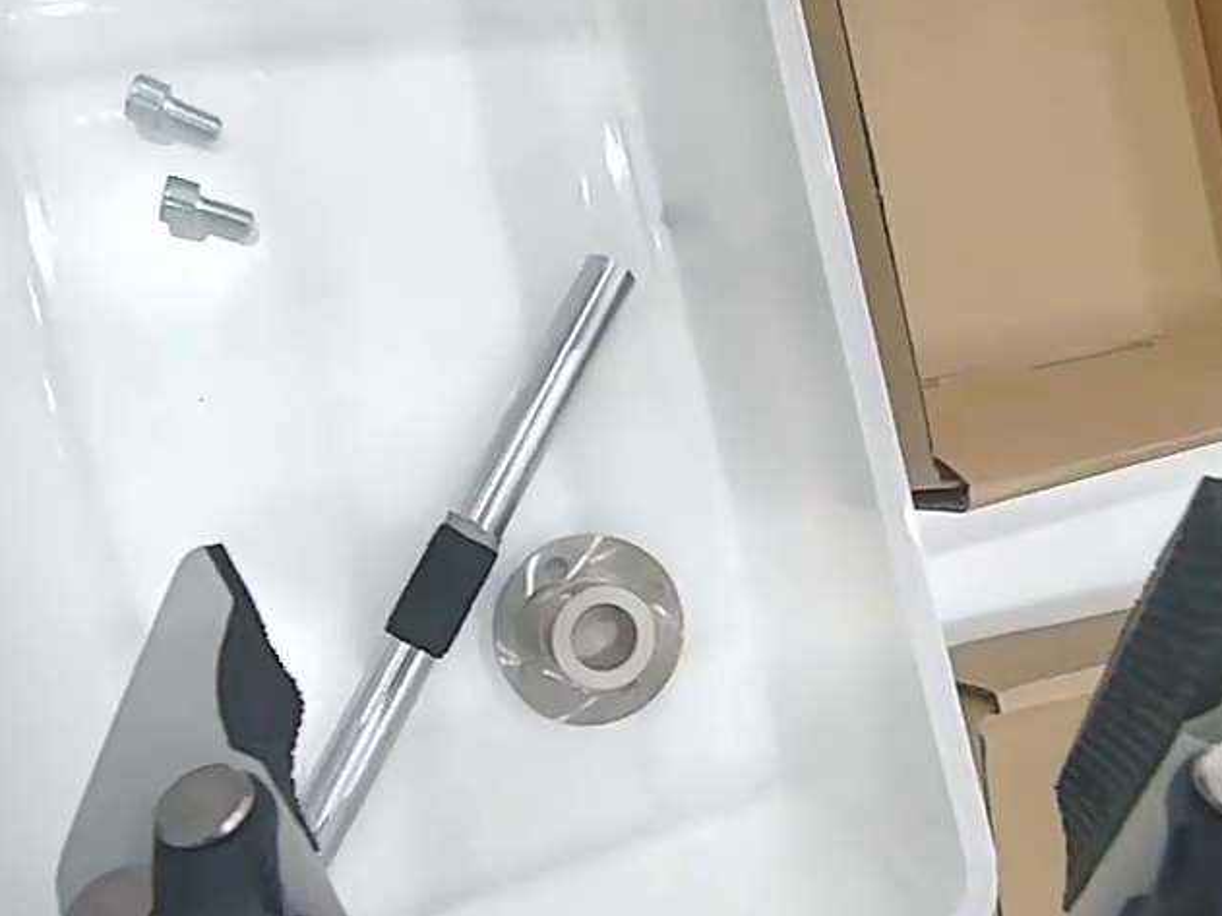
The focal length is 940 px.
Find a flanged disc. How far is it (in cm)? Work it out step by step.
Position in the image: (591, 638)
Edges: (586, 533), (586, 727)
Size in the image = 727 - 533 = 194 px
Real size ≈ 5.6 cm
Distance = focal length * real size / size in the image = 940 * 5.6 / 194 = 27.1 cm
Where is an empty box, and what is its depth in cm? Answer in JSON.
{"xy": [1042, 12], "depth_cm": 35.2}
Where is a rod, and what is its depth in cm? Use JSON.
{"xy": [510, 467], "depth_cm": 26.6}
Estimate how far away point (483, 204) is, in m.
0.271
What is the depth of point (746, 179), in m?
0.233
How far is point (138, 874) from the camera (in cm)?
7.8
